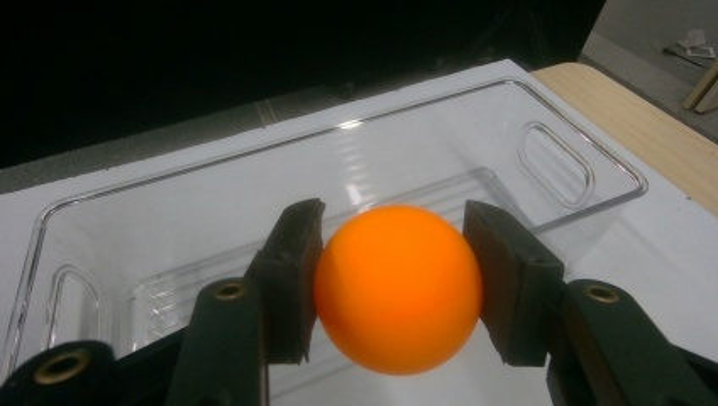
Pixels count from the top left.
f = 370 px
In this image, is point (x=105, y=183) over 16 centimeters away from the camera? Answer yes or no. yes
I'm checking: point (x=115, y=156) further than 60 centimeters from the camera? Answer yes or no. yes
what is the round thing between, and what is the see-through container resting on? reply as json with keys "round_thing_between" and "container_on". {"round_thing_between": "the two gripper fingers", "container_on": "the white tabletop"}
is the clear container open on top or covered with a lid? open, no lid
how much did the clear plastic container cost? can't tell from the photo
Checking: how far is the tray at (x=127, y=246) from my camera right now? 19.7 centimeters
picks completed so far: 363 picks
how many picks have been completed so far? 363 picks have been completed so far.
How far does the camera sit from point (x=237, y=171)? 18.9 centimeters
